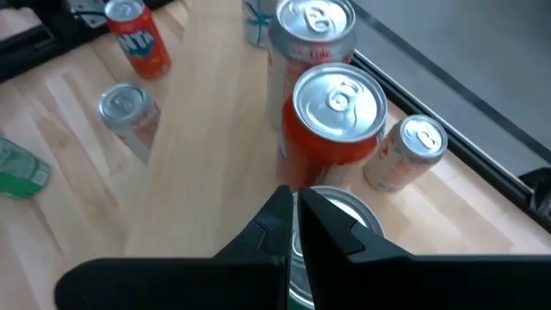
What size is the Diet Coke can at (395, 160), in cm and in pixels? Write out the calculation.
Physical size ≈ 12.3 cm
Endpoints: (368, 182), (439, 125)
Size in pixels = √((439 − 368)² + (182 − 125)²) = 91 px
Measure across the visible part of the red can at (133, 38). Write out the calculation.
Physical size ≈ 6.0 cm
Endpoints: (120, 45), (156, 28)
Size in pixels = √((156 − 120)² + (45 − 28)²) = 40 px
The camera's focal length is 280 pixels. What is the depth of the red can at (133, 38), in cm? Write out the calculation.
Distance from the camera = focal length × physical size ÷ size in pixels = 280 × 6.0 ÷ 40 = 42.0 cm
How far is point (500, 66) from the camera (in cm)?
164.2
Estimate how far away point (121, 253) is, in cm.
37.1
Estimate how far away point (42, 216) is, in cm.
38.9
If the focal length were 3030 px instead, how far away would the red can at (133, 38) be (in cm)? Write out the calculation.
Distance from the camera = focal length × physical size ÷ size in pixels = 3030 × 6.0 ÷ 40 = 454.5 cm
